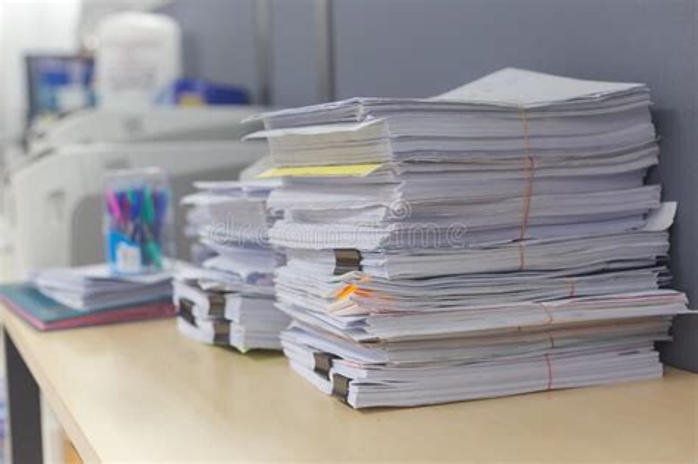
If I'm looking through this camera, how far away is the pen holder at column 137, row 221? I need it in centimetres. 164.0 centimetres or so.
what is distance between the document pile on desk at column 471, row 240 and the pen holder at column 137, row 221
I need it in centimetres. About 58.0 centimetres apart.
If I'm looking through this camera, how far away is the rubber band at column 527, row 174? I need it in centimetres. Somewhere near 122.0 centimetres.
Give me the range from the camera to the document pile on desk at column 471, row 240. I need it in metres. The depth is 1.203 metres.
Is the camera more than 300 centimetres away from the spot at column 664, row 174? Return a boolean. false
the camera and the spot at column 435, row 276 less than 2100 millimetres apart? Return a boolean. true
